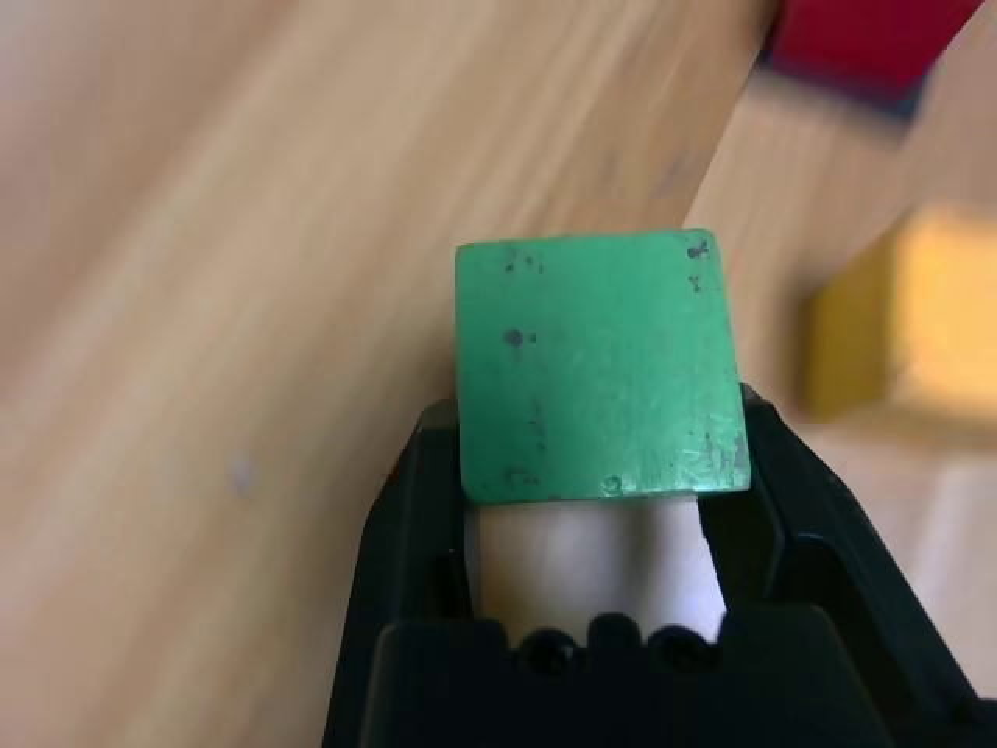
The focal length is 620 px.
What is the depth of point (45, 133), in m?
0.18
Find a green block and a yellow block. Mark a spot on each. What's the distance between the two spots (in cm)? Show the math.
Green block: at (600, 390), depth ≈ 8.6 cm
Yellow block: at (901, 342), depth ≈ 11.6 cm
Offset in the image plane ≈ 6.3 cm
Depth offset = 11.6 - 8.6 = 3.0 cm
Distance = √(offset in the image plane² + depth offset²) = √(6.3² + 3.0²) = 7.0 cm
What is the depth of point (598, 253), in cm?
9.1
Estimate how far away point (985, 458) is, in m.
0.14
